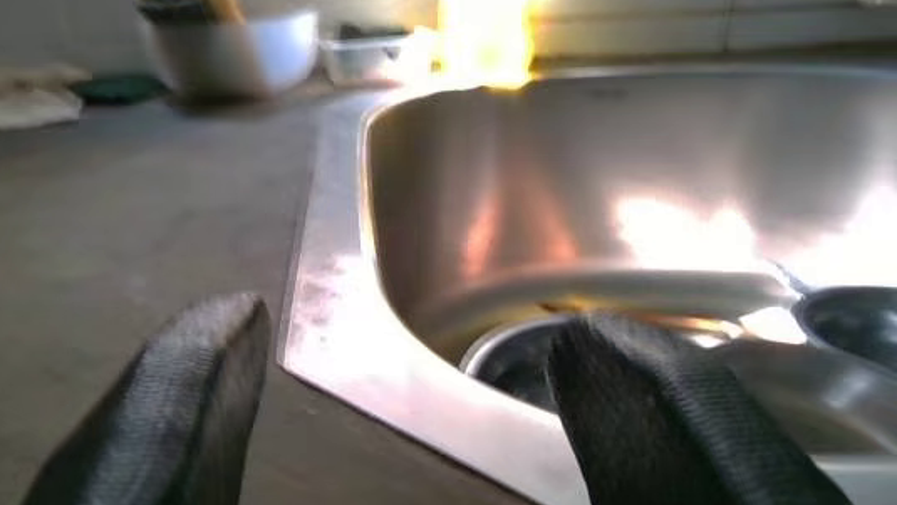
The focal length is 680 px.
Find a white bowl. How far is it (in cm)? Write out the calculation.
Position in the image: (233, 47)
Endpoints: (151, 60), (315, 53)
Apparent size = √((315 − 151)² + (60 − 53)²) = 164 px
Physical size ≈ 12.5 cm
Depth = focal length × physical size / apparent size = 680 × 12.5 / 164 = 51.8 cm
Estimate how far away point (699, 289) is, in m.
0.595
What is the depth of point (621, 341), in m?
0.085
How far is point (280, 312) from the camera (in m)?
0.208
